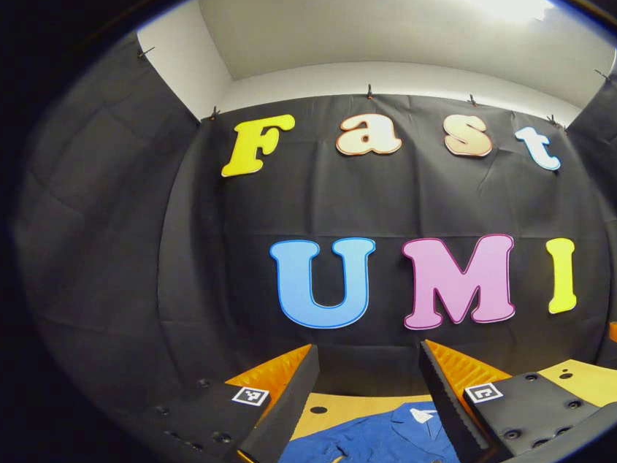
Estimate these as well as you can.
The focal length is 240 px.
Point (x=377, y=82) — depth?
108.6 centimetres
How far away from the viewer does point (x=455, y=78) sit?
94.3 centimetres
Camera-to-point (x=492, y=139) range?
63.9 centimetres
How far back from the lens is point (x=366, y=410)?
50.6 centimetres
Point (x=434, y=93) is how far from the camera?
93.7 centimetres
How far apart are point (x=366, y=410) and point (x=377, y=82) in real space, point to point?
176.4 centimetres
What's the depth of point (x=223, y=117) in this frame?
103.3 centimetres
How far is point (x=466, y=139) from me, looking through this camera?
68.6 centimetres
